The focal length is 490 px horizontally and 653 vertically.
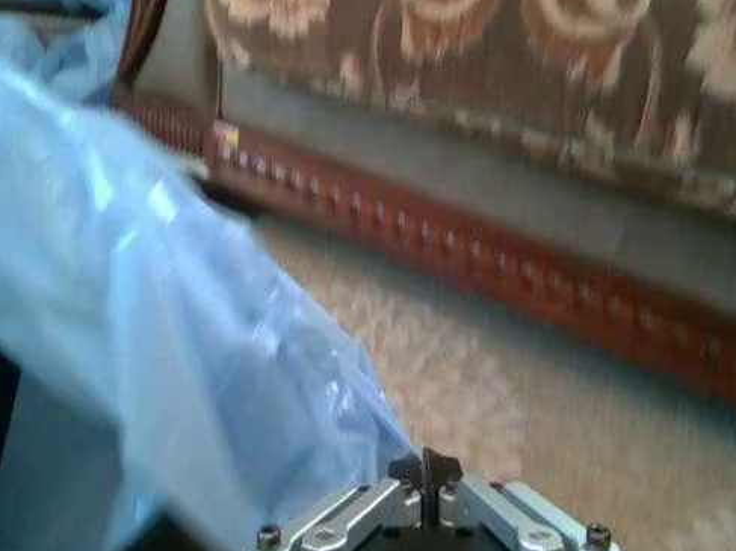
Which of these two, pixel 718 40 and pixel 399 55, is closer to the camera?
pixel 718 40

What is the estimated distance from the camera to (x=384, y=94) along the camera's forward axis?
641mm

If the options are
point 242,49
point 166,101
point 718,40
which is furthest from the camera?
point 166,101

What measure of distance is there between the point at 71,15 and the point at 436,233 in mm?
1084

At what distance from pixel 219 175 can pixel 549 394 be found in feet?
2.016

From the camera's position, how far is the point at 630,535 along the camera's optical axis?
520 mm

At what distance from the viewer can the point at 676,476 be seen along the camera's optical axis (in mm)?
596

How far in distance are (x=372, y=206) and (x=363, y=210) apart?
1.7 cm

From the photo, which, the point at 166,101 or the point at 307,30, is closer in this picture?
the point at 307,30

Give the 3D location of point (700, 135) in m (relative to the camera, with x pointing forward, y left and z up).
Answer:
(0.482, -0.334, 0.106)

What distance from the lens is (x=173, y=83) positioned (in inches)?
35.30

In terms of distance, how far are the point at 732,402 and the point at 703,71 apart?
31.9 centimetres

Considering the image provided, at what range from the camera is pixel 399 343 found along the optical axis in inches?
29.55

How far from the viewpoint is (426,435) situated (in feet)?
1.974

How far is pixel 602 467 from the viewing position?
594 mm

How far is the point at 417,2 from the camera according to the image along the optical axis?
59.6cm

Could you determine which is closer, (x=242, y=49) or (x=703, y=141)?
(x=703, y=141)

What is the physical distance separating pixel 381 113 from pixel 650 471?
51.3 centimetres

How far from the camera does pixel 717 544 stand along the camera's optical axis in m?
0.523

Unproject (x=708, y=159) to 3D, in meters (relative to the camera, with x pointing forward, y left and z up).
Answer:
(0.482, -0.342, 0.088)

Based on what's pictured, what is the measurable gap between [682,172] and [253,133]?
63.3 centimetres

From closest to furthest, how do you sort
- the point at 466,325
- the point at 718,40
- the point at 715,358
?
1. the point at 718,40
2. the point at 715,358
3. the point at 466,325

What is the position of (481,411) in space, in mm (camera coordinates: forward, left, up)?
(649, -152, -137)
